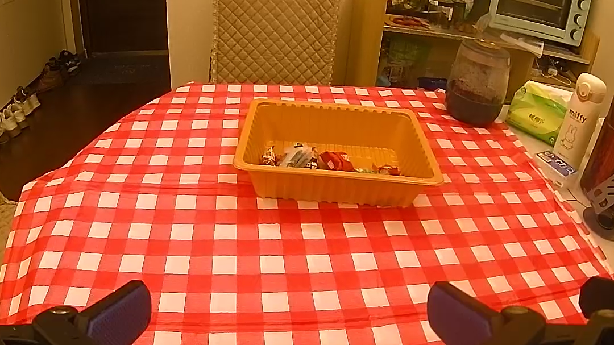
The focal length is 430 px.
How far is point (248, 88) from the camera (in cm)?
88.7
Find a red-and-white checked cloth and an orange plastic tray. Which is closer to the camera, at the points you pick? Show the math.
Red-and-white checked cloth: pixel (277, 298), depth ≈ 44.6 cm
Orange plastic tray: pixel (378, 136), depth ≈ 70.3 cm
Depths: 44.6 < 70.3
Answer: red-and-white checked cloth
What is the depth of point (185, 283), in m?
0.454
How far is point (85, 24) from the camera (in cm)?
302.3
